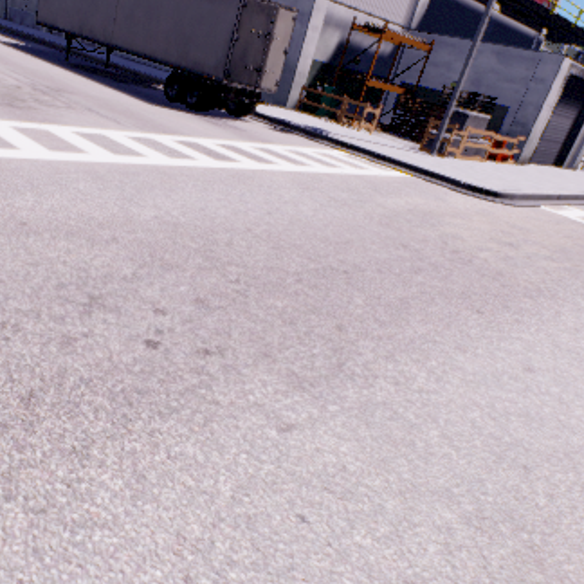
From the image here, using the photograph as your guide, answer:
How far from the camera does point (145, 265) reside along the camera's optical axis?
20.9 ft

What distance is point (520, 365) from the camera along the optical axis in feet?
22.5

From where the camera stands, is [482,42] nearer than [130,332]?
No

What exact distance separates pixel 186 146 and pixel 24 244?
27.8 feet

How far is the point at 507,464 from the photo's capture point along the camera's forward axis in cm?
482

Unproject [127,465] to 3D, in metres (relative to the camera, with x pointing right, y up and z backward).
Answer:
(-1.02, -1.07, -3.40)

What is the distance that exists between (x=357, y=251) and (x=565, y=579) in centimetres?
608

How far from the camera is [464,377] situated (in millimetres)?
6102

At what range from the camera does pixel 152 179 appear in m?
10.1

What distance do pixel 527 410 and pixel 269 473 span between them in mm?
3096

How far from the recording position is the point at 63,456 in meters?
3.28

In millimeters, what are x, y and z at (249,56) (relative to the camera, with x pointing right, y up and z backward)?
(-1547, 7891, -19721)

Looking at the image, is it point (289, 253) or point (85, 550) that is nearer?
point (85, 550)

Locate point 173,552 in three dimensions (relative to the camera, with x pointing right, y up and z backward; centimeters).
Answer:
(-63, -138, -294)

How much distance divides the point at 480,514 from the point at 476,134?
2429cm

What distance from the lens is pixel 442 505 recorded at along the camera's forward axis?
160 inches

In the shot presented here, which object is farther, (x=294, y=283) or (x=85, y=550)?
(x=294, y=283)

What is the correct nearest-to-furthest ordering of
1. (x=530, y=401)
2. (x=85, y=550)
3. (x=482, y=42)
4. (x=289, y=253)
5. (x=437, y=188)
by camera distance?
(x=85, y=550)
(x=530, y=401)
(x=289, y=253)
(x=437, y=188)
(x=482, y=42)

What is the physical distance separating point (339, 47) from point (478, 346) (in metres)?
25.6

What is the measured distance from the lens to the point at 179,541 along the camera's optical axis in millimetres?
3012

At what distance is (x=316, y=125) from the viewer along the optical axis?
79.6 feet

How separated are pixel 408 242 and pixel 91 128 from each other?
7565 mm

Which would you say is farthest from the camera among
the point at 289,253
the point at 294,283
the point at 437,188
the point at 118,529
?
the point at 437,188
